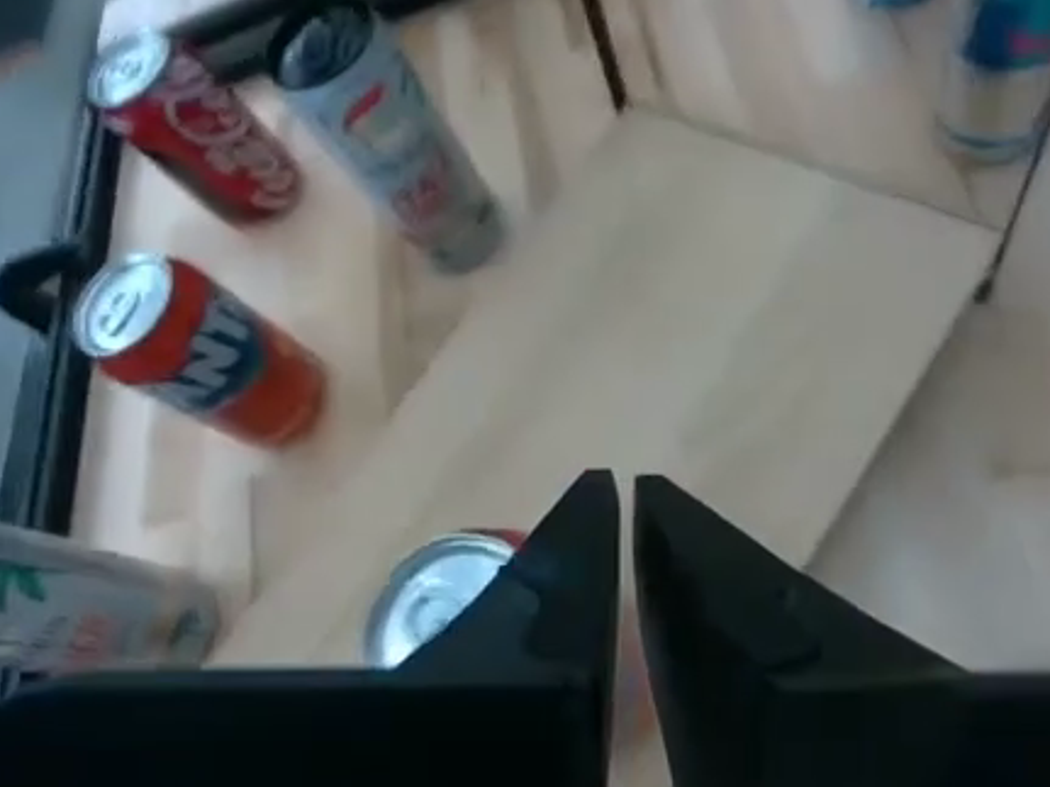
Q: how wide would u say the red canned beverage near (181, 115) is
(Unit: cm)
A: 6.1 centimetres
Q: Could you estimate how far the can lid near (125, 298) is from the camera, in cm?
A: 36.1 centimetres
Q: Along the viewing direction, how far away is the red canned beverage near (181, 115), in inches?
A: 17.3 inches
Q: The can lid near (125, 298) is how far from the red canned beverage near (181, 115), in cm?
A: 13.6 centimetres
